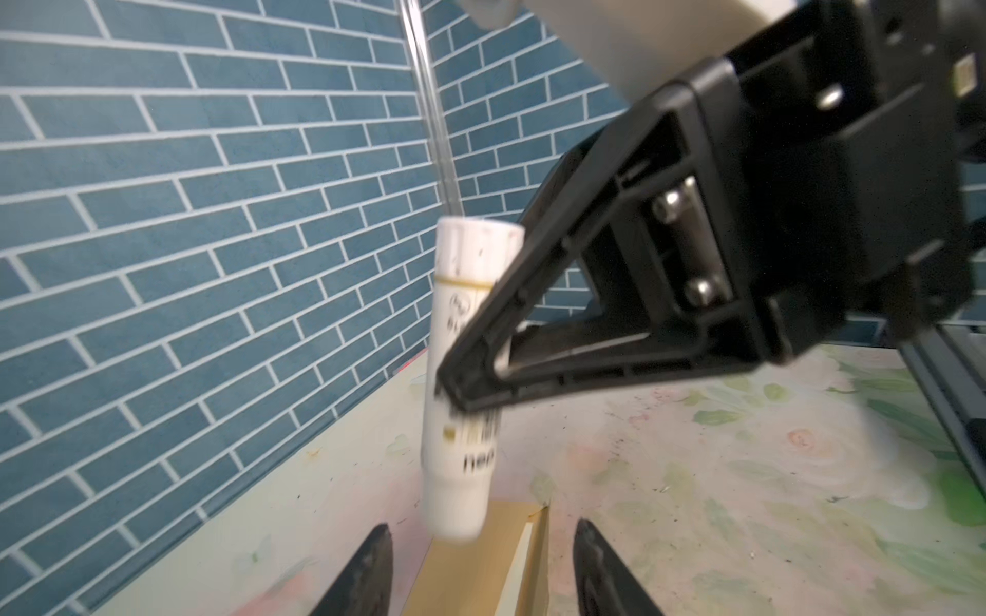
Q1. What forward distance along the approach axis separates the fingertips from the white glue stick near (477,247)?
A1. Roughly 2.9cm.

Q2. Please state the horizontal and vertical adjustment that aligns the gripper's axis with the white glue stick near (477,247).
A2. Right 0.1cm, then up 6.7cm.

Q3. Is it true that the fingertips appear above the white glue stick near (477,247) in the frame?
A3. No.

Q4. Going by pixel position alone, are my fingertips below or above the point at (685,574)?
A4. Above.

